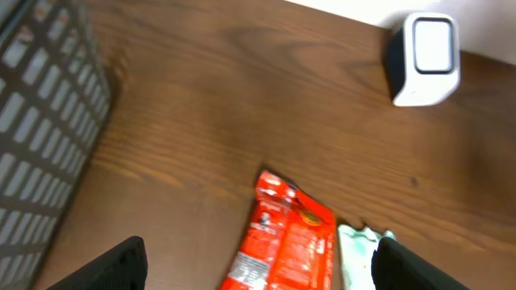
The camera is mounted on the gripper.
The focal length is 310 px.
A hand reaching in from which edge of the photo is more likely to knock the grey basket @ (30, 91), right or left?
=> left
If the grey basket @ (30, 91) were pushed a little toward the left edge of the frame, would it get farther from the centre?
=> yes
